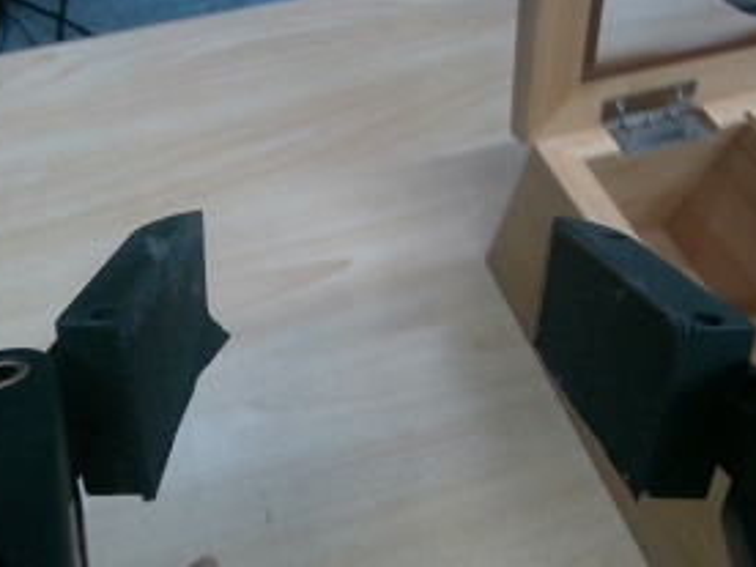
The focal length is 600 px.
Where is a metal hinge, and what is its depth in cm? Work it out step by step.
Location: (653, 119)
Edge pixels: (652, 92), (664, 143)
Size in the image = √((664 - 652)² + (143 - 92)²) = 52 px
Physical size ≈ 1.8 cm
Depth = focal length × physical size / size in the image = 600 × 1.8 / 52 = 20.8 cm
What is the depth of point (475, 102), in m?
0.319
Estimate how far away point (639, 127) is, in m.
0.205
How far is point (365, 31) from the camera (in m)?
0.354
